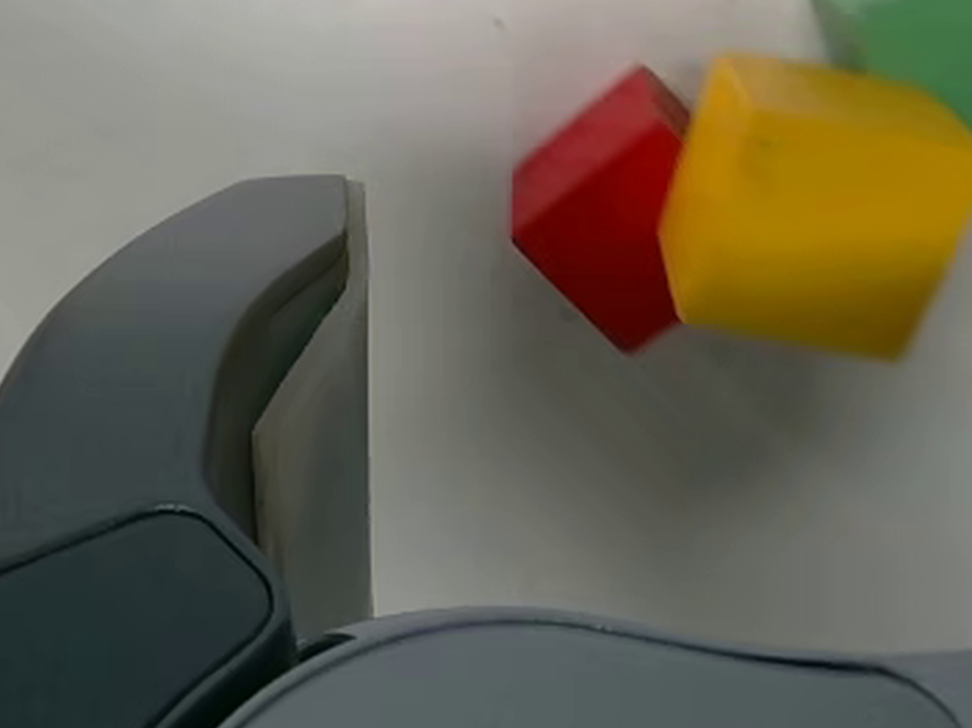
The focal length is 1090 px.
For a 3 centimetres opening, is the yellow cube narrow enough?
Nope.
